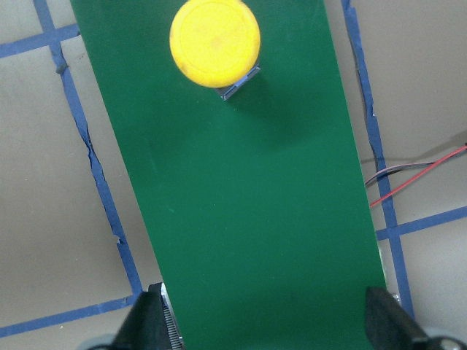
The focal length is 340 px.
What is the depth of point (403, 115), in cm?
28.5
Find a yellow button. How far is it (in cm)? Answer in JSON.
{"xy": [214, 33], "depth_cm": 14.3}
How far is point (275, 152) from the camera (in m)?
0.218
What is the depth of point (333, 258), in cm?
22.9
